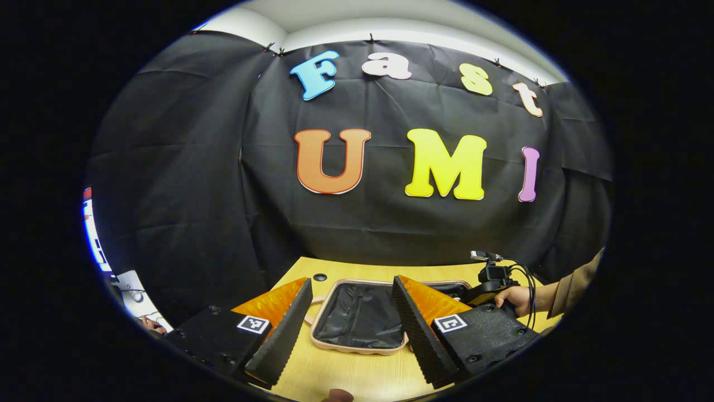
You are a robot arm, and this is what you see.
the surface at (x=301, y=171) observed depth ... 68.8 centimeters
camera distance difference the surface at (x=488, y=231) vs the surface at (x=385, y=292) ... 15.9 centimeters
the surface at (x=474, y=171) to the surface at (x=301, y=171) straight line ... 69.9 centimeters
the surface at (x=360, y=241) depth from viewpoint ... 69.1 centimeters
